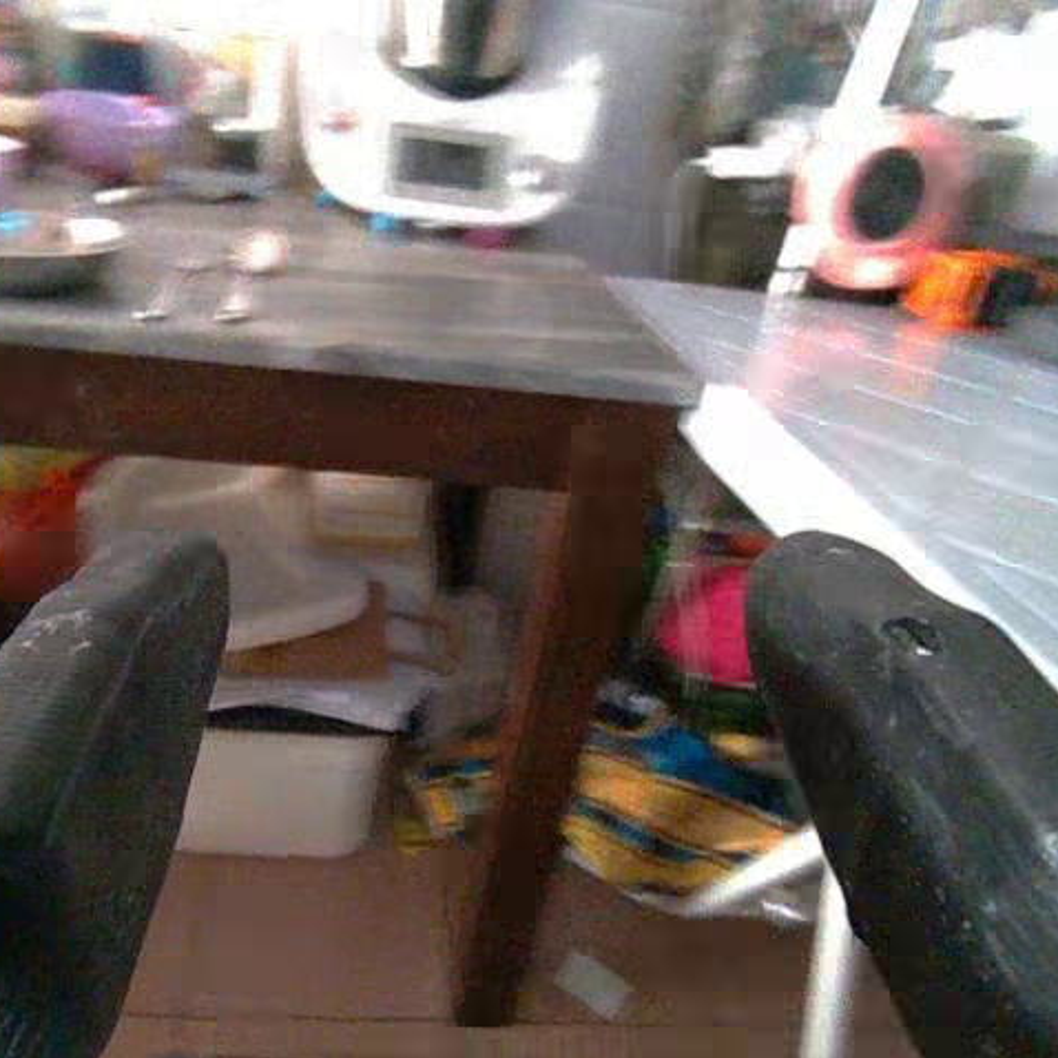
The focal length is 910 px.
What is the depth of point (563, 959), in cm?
95.4
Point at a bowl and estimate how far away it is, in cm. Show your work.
Pixel: (102, 131)
Opposite edges: (52, 129), (173, 144)
Size in pixels = √((173 − 52)² + (144 − 129)²) = 122 px
Real size ≈ 11.2 cm
Depth = focal length × real size / size in pixels = 910 × 11.2 / 122 = 83.5 cm
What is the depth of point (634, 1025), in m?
0.903
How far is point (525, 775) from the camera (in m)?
0.716
